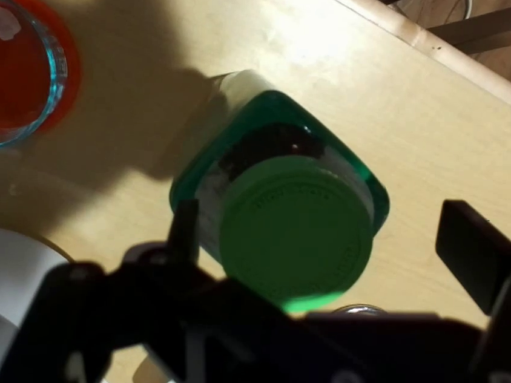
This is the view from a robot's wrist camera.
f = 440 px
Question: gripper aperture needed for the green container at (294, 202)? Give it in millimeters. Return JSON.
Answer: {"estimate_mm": 81}

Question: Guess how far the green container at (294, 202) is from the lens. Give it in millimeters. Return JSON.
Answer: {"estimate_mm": 154}

